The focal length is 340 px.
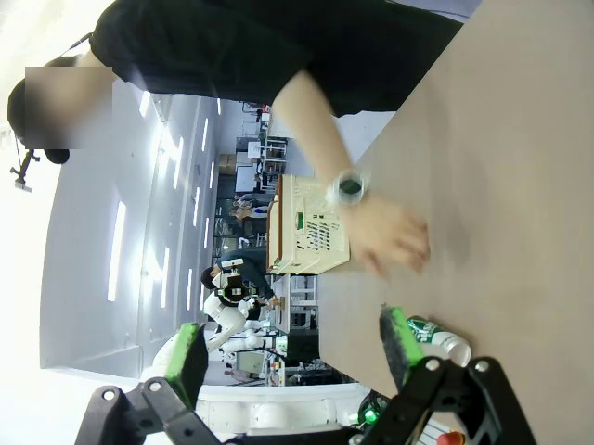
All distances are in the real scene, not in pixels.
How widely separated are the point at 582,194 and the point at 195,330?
365 millimetres

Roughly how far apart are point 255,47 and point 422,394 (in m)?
0.602

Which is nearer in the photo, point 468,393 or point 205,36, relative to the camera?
point 468,393

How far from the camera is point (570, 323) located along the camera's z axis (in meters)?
0.259

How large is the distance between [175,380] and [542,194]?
15.80 inches

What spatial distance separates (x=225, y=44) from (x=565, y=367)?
0.692 metres

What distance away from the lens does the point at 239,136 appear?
4.908 m

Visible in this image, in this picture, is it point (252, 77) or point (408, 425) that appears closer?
point (408, 425)

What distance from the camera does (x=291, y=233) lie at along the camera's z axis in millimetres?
970

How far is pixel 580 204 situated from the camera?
254mm

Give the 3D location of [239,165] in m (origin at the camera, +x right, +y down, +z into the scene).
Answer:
(-0.789, -0.997, 4.879)

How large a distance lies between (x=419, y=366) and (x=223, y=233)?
5.015 metres

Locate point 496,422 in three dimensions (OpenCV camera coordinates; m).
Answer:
(0.055, 0.051, 0.069)

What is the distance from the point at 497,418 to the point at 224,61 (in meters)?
0.633

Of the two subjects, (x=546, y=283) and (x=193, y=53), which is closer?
(x=546, y=283)

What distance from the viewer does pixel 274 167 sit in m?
4.886

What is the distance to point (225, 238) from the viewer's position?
499.2 cm

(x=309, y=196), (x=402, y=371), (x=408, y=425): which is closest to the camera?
(x=408, y=425)

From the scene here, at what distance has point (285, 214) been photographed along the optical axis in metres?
0.968

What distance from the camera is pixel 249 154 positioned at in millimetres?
4862

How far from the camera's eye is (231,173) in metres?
4.967

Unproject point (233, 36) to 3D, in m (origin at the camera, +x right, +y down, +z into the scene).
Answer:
(-0.106, -0.349, 0.524)

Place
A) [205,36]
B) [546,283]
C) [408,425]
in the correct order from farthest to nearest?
[205,36]
[546,283]
[408,425]
